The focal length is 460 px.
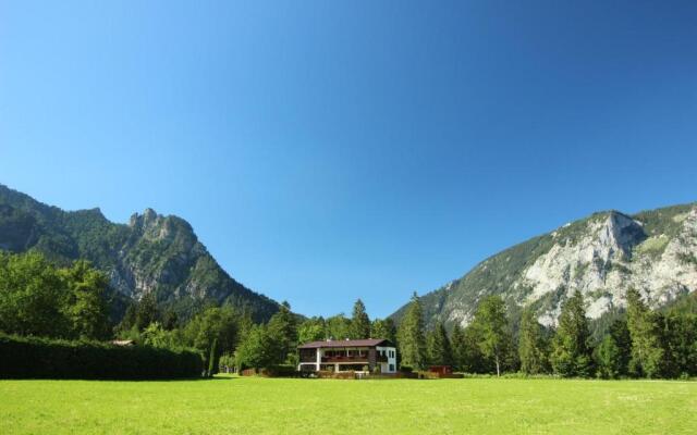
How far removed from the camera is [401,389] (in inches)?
1529

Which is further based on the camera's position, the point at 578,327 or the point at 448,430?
the point at 578,327

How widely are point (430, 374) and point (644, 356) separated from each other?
34182mm

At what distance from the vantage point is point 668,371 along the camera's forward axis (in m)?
70.6

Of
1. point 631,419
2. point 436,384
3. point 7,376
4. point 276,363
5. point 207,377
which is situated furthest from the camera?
point 276,363

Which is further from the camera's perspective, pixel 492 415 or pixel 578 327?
pixel 578 327

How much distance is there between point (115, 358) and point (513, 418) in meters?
44.0

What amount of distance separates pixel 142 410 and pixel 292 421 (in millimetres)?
7552

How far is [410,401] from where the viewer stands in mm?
27031

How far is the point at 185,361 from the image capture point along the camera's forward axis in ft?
204

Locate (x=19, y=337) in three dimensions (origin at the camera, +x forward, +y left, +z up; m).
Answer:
(40.97, 29.31, -10.71)

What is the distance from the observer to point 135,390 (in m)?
32.4

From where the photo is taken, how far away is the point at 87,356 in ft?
152

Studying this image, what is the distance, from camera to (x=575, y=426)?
681 inches

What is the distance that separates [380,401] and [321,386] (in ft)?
63.4

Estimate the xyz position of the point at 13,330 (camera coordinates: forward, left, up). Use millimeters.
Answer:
(57688, 41952, -14120)

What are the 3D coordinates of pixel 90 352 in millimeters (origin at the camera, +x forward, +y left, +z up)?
(46906, 26236, -13811)

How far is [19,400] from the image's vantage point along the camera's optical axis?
72.9 ft

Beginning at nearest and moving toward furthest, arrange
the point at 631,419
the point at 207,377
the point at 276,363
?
the point at 631,419 < the point at 207,377 < the point at 276,363

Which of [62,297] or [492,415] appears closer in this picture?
[492,415]

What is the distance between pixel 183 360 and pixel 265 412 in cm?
4526

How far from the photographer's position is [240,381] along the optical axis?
5494cm

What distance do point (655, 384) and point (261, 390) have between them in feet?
135
